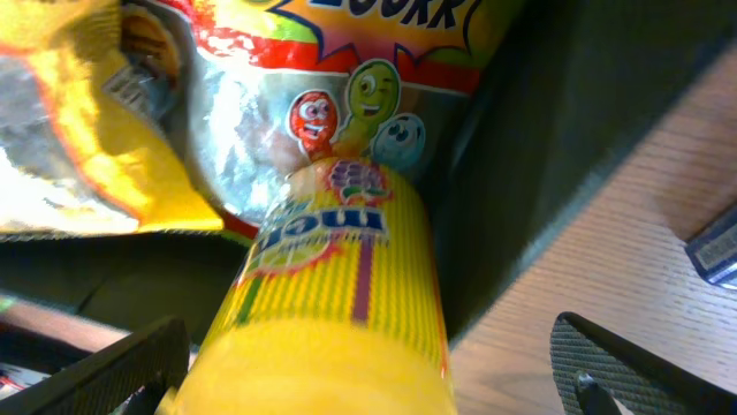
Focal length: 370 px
Euclidean distance the surface at (x=422, y=46) to the surface at (x=306, y=318)	7.2 cm.
Euclidean distance the surface at (x=458, y=113) to the surface at (x=95, y=103)	10.1 cm.
Euclidean distance the surface at (x=494, y=391) to the surface at (x=401, y=111)	25.0 cm.
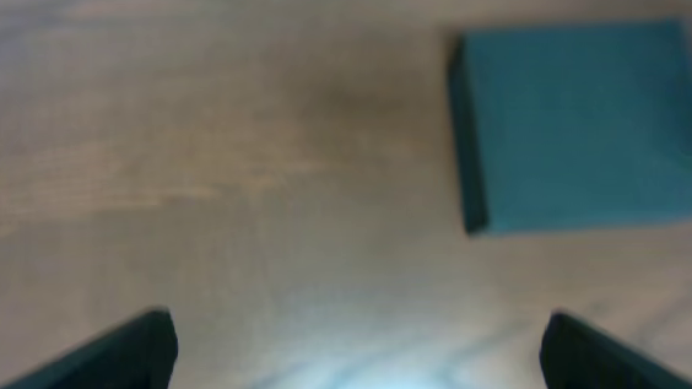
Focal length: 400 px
Euclidean distance the surface at (x=291, y=309) to the surface at (x=320, y=266)	5.0 cm.
Euclidean distance the surface at (x=303, y=307) to the surface at (x=447, y=71)	28.9 cm.
Euclidean distance the surface at (x=155, y=172) to the surface at (x=98, y=344)	37.9 cm.
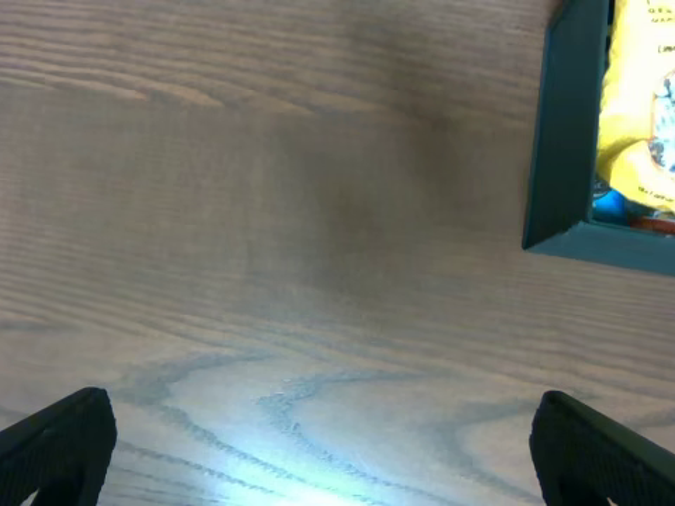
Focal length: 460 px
Euclidean distance the surface at (x=258, y=183) to the surface at (x=276, y=121)	5.1 cm.
Euclidean distance the surface at (x=606, y=339) to the surface at (x=65, y=453)	33.2 cm.
Euclidean distance the surface at (x=481, y=364) to the surface at (x=324, y=359)	10.6 cm.
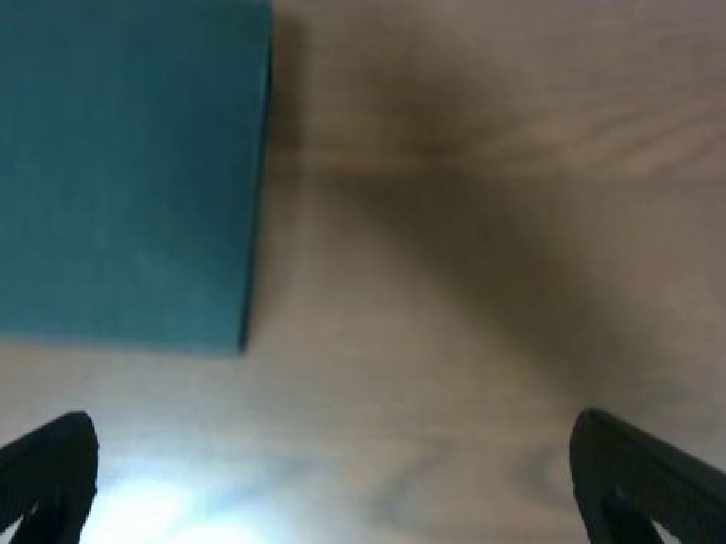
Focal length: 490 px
Euclidean distance the surface at (x=622, y=272) to the surface at (x=678, y=231)	5.5 cm.
Euclidean distance the surface at (x=280, y=313) to the surface at (x=21, y=34)	19.9 cm.
Euclidean distance the surface at (x=424, y=296) to the surface at (x=282, y=250)	9.7 cm.
